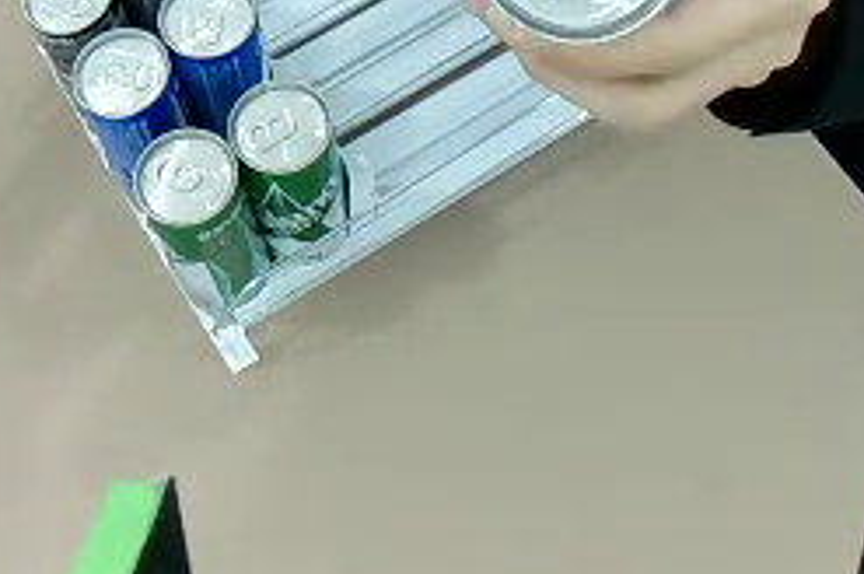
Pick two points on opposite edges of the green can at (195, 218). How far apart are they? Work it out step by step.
True span ≈ 4.5 cm
Endpoints: (161, 236), (243, 195)
Apparent span = √((243 − 161)² + (236 − 195)²) = 92 px
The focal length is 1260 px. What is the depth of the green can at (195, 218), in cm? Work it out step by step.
Distance from the camera = focal length × true span ÷ apparent span = 1260 × 4.5 ÷ 92 = 61.6 cm
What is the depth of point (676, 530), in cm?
67.3
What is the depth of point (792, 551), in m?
0.669
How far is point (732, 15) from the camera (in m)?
0.378
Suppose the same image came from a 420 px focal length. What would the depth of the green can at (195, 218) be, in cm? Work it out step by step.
Distance from the camera = focal length × true span ÷ apparent span = 420 × 4.5 ÷ 92 = 20.5 cm
